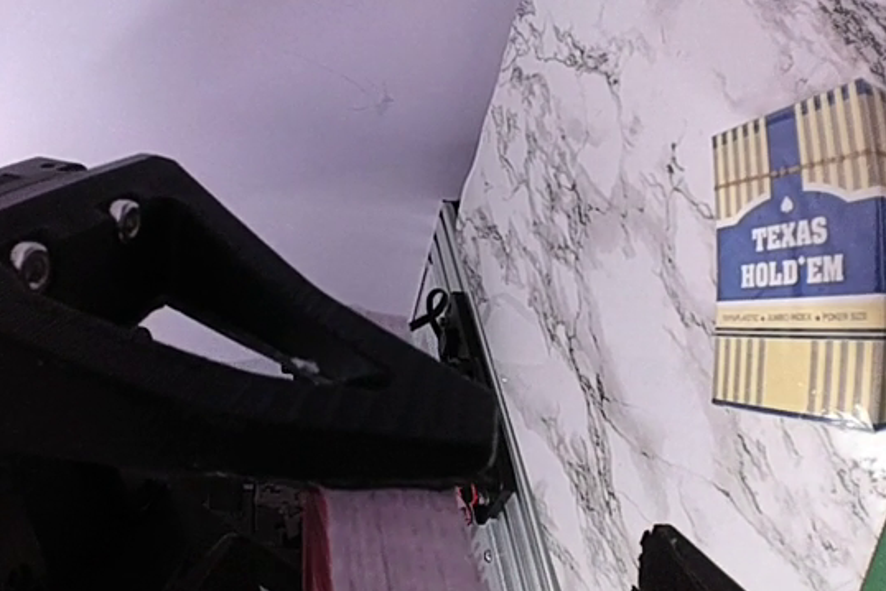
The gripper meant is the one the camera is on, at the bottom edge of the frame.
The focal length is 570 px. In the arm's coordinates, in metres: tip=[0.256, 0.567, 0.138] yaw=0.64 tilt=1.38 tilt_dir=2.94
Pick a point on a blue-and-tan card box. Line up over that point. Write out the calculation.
Blue-and-tan card box: at (814, 325)
Where the gripper would land: (450, 566)
Error right in the picture ≈ 0.008 m
Error up in the picture ≈ 0.049 m
Picture right, in the arm's axes = (cos(yaw), sin(yaw)) = (cos(0.64), sin(0.64)) = (0.802, 0.597)
Picture up, in the arm's axes = (-sin(yaw), cos(yaw)) = (-0.597, 0.802)
Move = error right * picture right + error up * picture up = 0.008 * (0.802, 0.597) + 0.049 * (-0.597, 0.802) = (-0.023, 0.044) m
Target = tip + move = (0.256, 0.567) + (-0.023, 0.044) = (0.233, 0.611) m
Distance to move = sqrt((-0.023)^2 + 0.044^2) = 0.050 m
Already lined up (within 0.02 m)? 0.050 >= 0.02, so no
